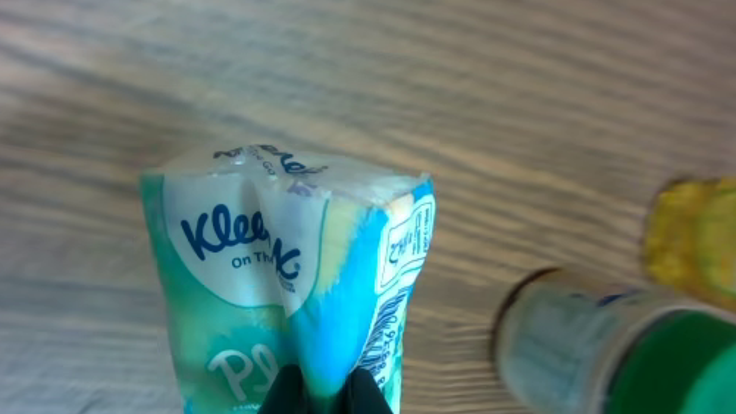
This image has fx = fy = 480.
From the look of it, point (698, 16) is 24.6 cm from the camera.
Between point (661, 129) and point (131, 18), the one that lies farther from the camera is point (661, 129).
The photo places point (722, 248) at a depth of 22.1 cm.
